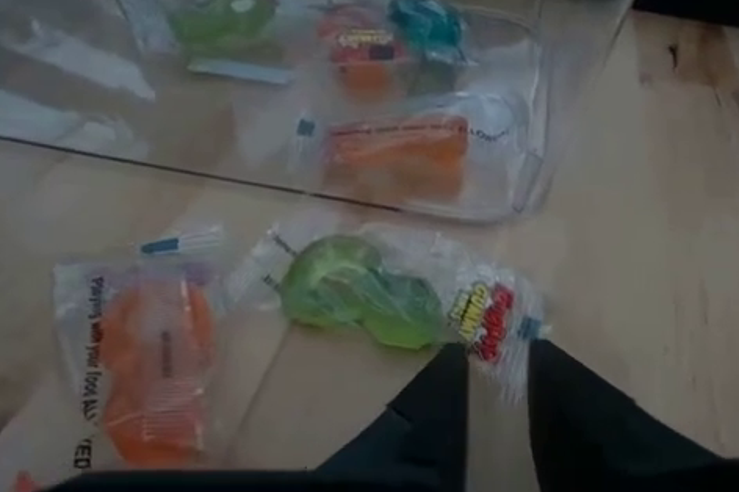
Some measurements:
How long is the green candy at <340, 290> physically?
4.1 centimeters
